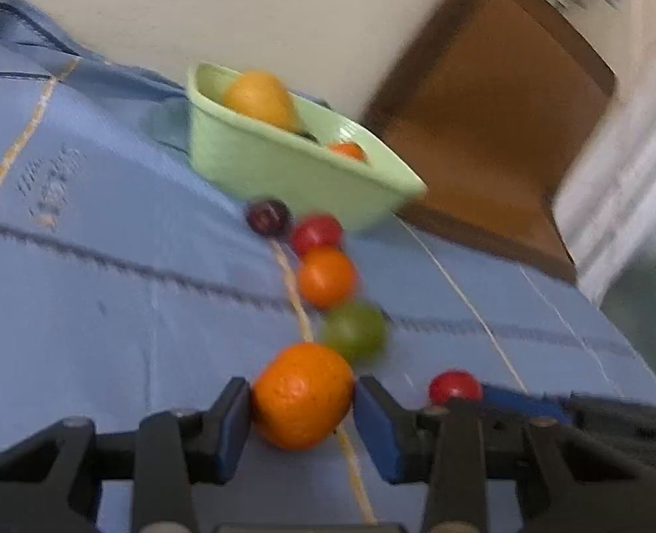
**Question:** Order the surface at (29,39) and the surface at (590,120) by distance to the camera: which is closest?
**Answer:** The surface at (29,39).

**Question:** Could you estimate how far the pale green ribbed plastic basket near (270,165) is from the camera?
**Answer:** Around 11.5 in.

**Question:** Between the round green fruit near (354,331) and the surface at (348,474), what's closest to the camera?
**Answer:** The surface at (348,474).

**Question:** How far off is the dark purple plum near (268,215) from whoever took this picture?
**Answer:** Around 10.9 in.

